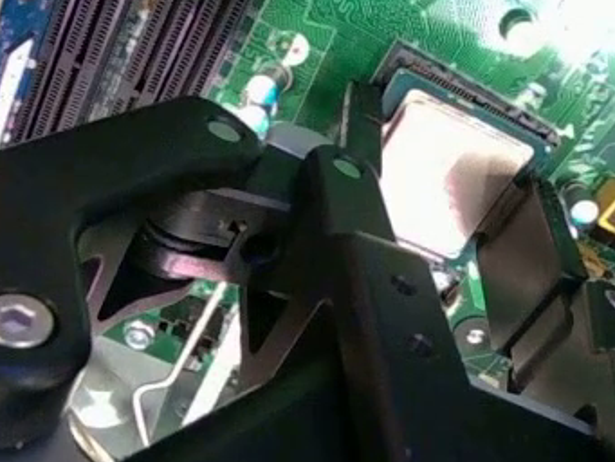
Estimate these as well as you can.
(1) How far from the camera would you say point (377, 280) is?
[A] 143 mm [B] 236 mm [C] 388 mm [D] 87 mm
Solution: D
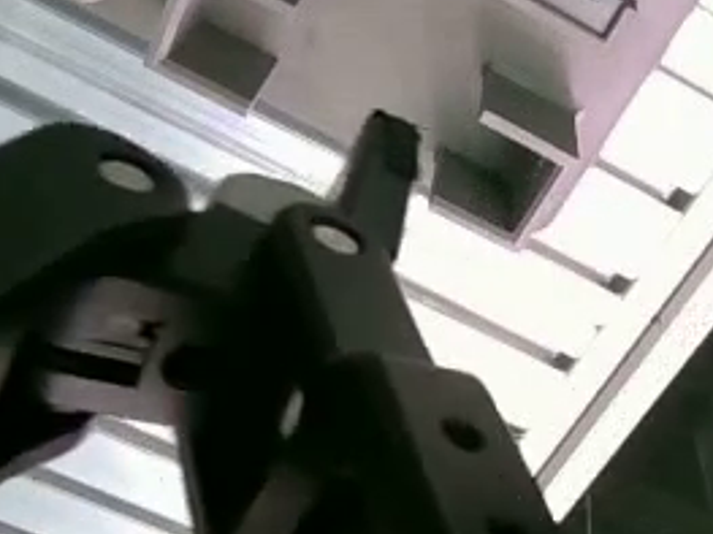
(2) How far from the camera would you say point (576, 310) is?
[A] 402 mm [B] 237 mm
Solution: A
